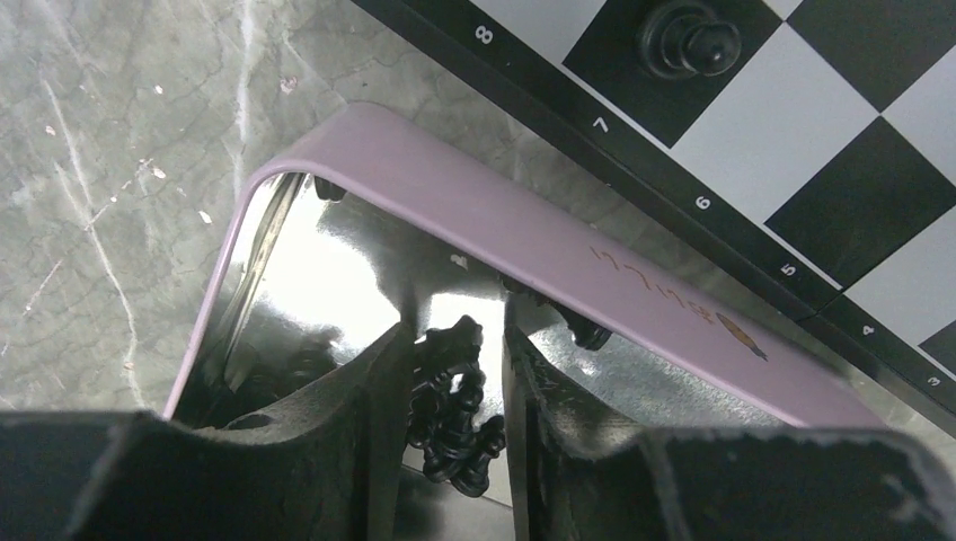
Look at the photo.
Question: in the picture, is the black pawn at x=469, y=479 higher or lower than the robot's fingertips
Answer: lower

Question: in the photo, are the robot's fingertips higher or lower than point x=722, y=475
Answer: higher

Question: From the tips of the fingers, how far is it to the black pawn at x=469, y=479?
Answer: around 58 mm

